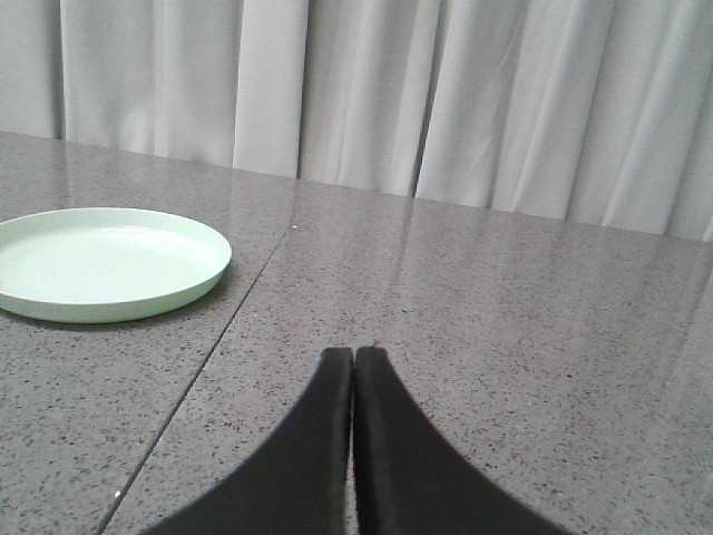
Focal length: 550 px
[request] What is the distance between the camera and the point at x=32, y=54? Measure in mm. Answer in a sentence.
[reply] In this image, the depth of the point at x=32, y=54 is roughly 750 millimeters.
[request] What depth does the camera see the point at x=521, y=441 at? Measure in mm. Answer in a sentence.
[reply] The distance from the camera to the point at x=521, y=441 comes out to 307 millimeters.
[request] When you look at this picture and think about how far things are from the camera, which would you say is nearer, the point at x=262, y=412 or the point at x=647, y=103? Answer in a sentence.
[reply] In the depth comparison of the point at x=262, y=412 and the point at x=647, y=103, the closer one is the point at x=262, y=412.
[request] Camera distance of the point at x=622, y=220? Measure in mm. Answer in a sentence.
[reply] The distance between the lens and the point at x=622, y=220 is 775 millimeters.
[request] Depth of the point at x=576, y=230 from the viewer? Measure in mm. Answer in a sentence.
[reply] Seen from the camera, the point at x=576, y=230 lies at a depth of 732 millimeters.
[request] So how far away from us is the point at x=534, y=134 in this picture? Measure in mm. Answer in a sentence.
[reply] From the viewpoint of this photo, the point at x=534, y=134 is 736 millimeters away.
